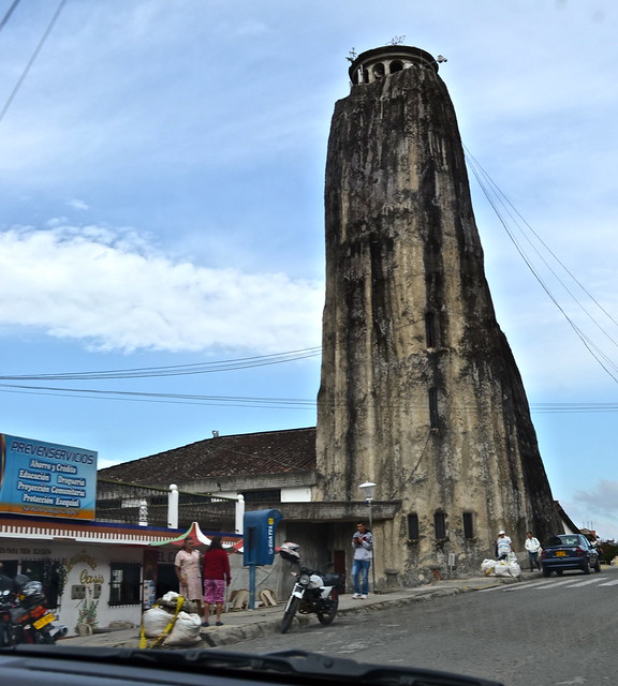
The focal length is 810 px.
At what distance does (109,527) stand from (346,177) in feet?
89.3

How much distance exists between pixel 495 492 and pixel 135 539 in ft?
69.3

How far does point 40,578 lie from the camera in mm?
16312

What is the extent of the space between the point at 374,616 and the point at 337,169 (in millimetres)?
29821

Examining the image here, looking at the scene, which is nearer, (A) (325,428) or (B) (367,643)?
(B) (367,643)

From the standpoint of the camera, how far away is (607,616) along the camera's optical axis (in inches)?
527

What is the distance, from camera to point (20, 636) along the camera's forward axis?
10641 mm

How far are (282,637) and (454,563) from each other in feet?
76.0

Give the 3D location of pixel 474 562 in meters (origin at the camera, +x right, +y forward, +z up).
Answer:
(7.11, 34.94, -9.42)

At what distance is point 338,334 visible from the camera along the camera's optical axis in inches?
1567

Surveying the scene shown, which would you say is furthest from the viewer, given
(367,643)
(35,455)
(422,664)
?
(35,455)

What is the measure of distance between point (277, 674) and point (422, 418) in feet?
114

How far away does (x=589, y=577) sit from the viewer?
25984mm

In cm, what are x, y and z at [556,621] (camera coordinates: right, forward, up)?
(395, 1302, -445)

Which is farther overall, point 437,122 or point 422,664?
point 437,122

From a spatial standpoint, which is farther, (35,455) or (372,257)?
(372,257)

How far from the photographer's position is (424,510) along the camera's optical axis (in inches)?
1412

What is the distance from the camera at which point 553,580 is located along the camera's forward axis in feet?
83.9

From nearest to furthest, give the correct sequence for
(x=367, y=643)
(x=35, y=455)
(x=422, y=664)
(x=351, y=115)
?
(x=422, y=664)
(x=367, y=643)
(x=35, y=455)
(x=351, y=115)

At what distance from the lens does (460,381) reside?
1475 inches

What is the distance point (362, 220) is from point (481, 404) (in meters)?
10.8

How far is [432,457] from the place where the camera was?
36.6 m

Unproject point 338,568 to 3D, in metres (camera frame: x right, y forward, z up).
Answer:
(1.29, 35.62, -9.88)
